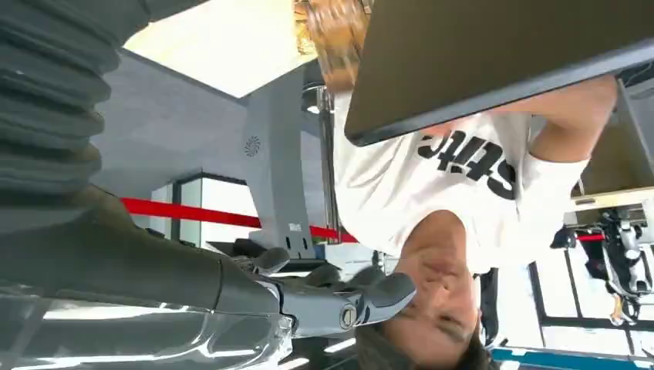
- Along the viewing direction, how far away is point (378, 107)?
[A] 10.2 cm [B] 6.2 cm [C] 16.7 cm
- A
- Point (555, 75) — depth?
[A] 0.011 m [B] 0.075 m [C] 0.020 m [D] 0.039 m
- B
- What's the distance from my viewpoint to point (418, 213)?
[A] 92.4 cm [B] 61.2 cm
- B
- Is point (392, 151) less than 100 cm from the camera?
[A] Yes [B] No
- A
